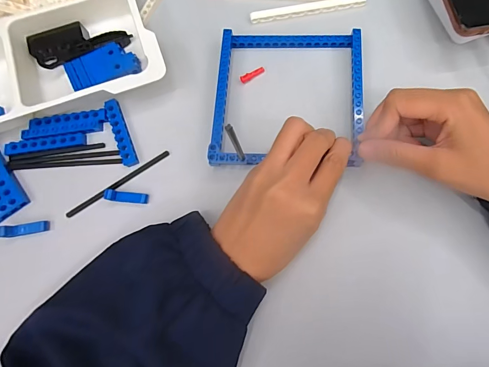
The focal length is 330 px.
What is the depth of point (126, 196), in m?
0.272
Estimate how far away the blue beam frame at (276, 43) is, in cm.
29.5
